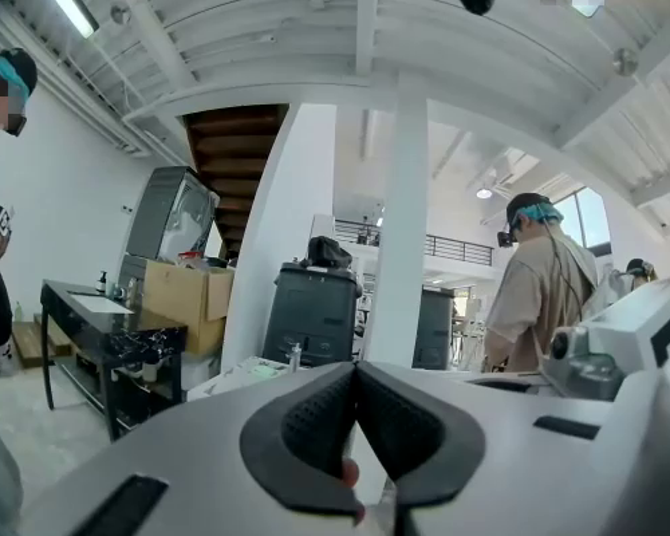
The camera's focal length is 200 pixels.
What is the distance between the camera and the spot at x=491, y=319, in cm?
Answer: 43 cm
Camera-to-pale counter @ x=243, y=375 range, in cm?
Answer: 74 cm
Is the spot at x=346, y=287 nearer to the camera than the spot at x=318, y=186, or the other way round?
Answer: The spot at x=346, y=287
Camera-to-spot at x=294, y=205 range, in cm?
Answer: 178 cm
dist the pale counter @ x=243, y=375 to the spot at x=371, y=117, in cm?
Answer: 529 cm
